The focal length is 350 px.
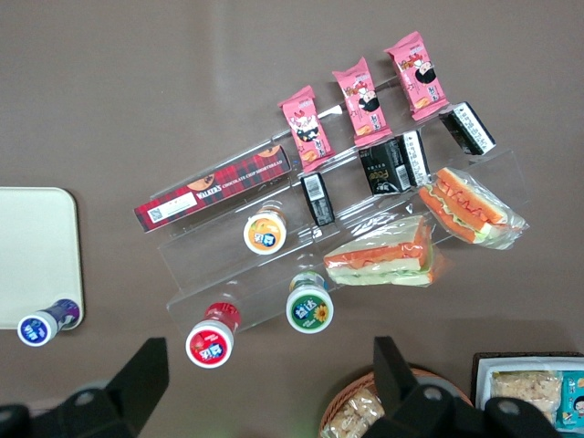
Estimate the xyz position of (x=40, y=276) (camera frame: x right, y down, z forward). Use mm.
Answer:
(-476, 105, 648)

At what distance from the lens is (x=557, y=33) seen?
0.577 metres

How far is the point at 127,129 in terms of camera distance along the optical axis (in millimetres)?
611

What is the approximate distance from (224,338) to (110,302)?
35.7cm

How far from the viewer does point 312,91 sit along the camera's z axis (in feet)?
1.788

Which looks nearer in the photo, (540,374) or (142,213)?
(142,213)

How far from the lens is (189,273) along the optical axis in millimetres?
622

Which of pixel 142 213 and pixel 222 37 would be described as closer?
pixel 142 213

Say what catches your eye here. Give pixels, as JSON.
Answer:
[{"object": "clear acrylic display steps", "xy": [308, 250]}]

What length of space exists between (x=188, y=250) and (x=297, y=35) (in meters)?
0.411

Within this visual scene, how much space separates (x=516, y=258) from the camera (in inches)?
24.87

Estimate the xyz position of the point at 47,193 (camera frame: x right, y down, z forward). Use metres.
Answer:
(-0.446, -0.046, 0.626)

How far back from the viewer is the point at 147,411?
12.1 centimetres

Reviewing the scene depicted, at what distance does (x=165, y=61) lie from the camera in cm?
59.4

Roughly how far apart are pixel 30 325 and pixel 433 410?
0.688 m

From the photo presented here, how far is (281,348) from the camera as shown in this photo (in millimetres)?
664

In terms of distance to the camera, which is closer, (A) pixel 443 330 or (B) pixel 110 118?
(B) pixel 110 118

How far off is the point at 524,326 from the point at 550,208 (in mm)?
222
